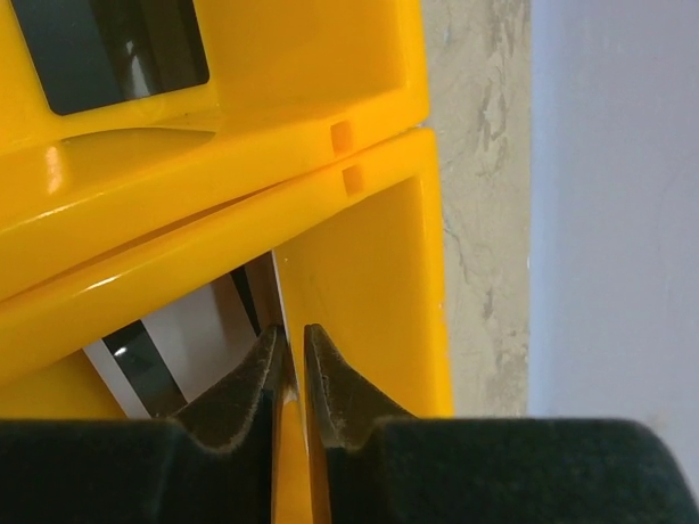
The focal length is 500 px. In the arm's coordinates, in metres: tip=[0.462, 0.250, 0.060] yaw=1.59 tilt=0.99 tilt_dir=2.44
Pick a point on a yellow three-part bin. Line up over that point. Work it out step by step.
Yellow three-part bin: pixel (18, 219)
Where the gripper would land: (220, 308)
Gap right in the image ≈ -0.079 m
Gap up in the image ≈ 0.042 m
Image right, in the arm's axes = (cos(yaw), sin(yaw)) = (cos(1.59), sin(1.59)) = (-0.019, 1.000)
Image up, in the arm's axes = (-sin(yaw), cos(yaw)) = (-1.000, -0.019)
Move = gap right * image right + gap up * image up = -0.079 * (-0.019, 1.000) + 0.042 * (-1.000, -0.019) = (-0.040, -0.080) m
Target = tip + move = (0.462, 0.250) + (-0.040, -0.080) = (0.422, 0.170) m
Distance to move = sqrt((-0.040)^2 + (-0.080)^2) = 0.089 m
Lined up before the move (within 0.02 m)? 0.089 >= 0.02, so no
